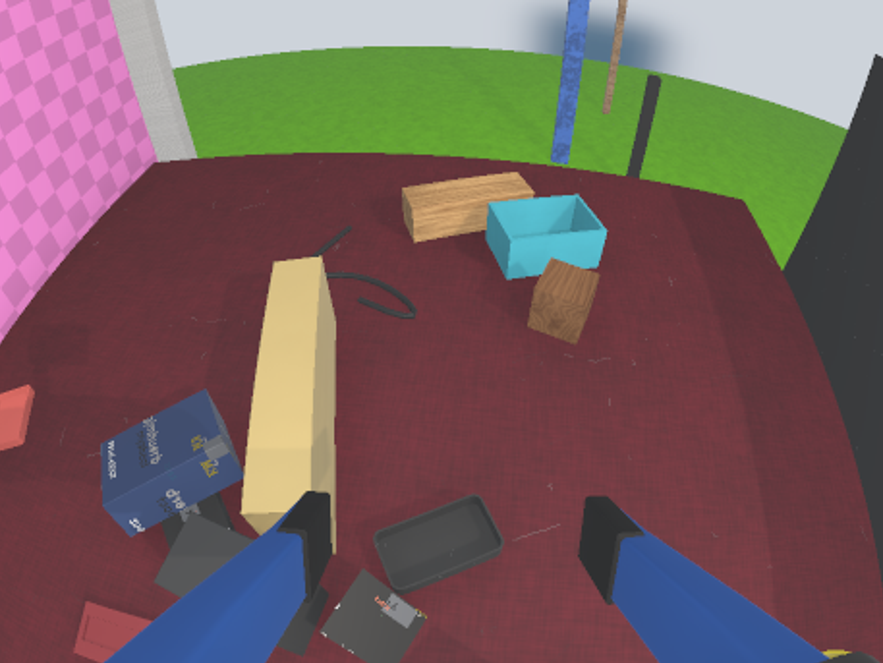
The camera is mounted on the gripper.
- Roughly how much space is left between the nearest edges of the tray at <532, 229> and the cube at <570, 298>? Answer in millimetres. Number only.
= 29
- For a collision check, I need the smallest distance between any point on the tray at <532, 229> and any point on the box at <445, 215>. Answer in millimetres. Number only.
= 15
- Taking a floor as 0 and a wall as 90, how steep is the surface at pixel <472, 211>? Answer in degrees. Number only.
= 90
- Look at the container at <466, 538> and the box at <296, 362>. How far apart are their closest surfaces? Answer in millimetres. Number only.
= 26
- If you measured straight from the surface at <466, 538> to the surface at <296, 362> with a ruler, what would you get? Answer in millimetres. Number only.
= 161
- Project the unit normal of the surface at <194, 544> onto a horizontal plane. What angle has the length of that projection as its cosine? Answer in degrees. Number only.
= 90
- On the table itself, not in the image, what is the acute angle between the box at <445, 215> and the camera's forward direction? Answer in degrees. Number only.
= 73
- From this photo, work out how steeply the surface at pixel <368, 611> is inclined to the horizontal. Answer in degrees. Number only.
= 45
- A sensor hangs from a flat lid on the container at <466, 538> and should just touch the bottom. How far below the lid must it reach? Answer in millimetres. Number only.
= 13
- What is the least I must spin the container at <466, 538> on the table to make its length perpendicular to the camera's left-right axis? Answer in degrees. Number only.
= 66
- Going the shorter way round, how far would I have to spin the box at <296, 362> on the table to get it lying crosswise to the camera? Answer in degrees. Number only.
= 83
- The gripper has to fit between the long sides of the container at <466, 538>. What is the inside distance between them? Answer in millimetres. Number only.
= 40
